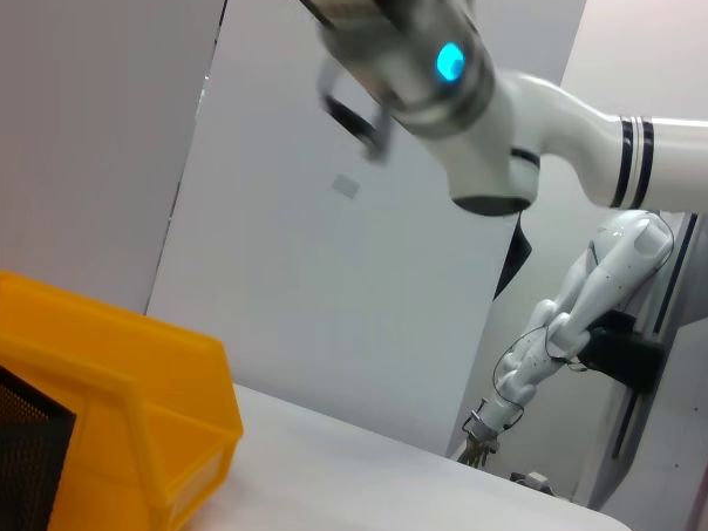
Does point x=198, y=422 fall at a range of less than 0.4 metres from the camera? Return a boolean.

False

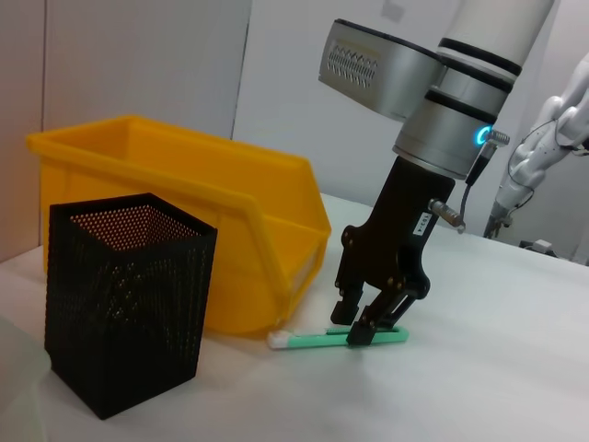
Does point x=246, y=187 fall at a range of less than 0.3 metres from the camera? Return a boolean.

False

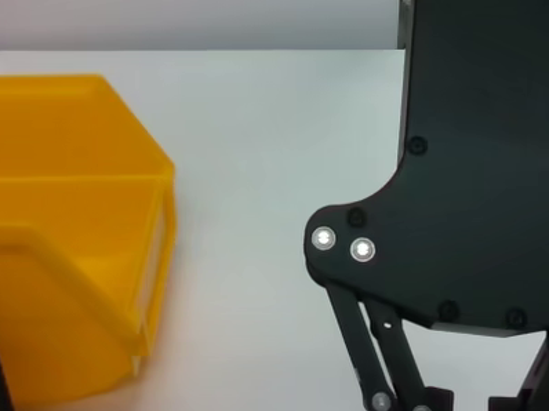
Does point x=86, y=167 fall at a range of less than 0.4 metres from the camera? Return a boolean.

False

